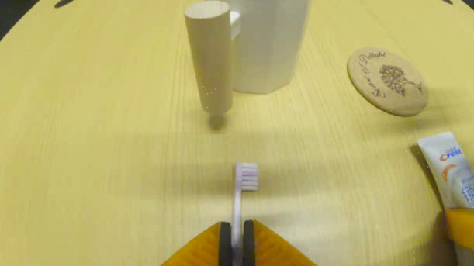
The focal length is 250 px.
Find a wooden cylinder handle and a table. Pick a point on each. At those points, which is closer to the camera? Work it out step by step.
Wooden cylinder handle: pixel (210, 55), depth ≈ 12.2 cm
Table: pixel (59, 197), depth ≈ 16.1 cm
Compare the depths: 12.2 < 16.1
Closer to the camera: wooden cylinder handle
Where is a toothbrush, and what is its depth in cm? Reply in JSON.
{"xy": [239, 180], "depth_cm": 16.2}
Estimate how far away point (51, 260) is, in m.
0.129
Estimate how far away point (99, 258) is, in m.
0.135
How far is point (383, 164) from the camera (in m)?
0.173
